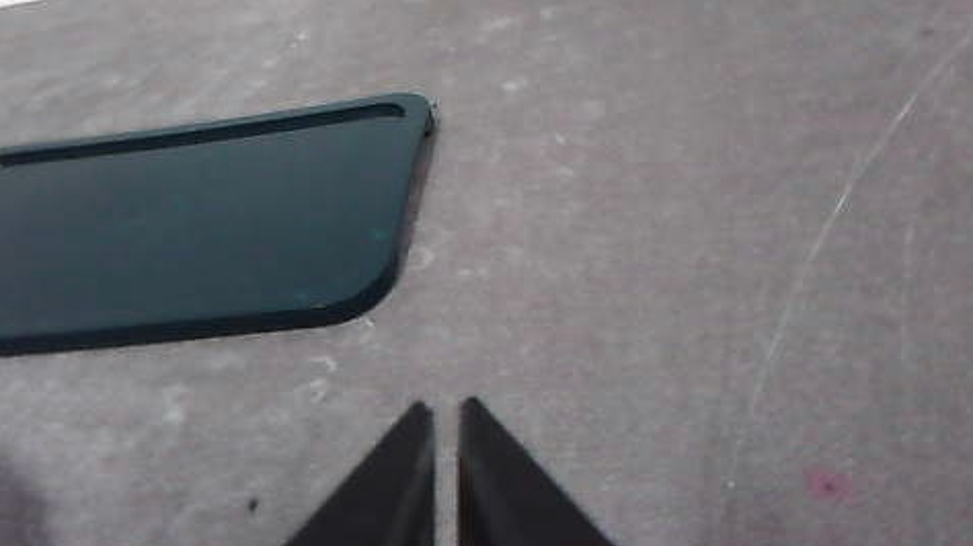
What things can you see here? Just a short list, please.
A dark flat tray-like object, a scratched surface, gripper fingertips
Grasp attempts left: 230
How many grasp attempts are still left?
There are 230 grasp attempts left.
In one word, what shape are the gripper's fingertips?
Triangular
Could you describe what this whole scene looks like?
A dark, flat object with rounded corners and a groove along its far edge lies on a worn, greyish-brown surface, running out of view on the left. The surface has pale scratches, scuffs and a small pink spot. Two dark, blurry gripper fingertips poke in at the bottom.
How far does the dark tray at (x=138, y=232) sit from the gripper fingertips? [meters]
0.32 meters
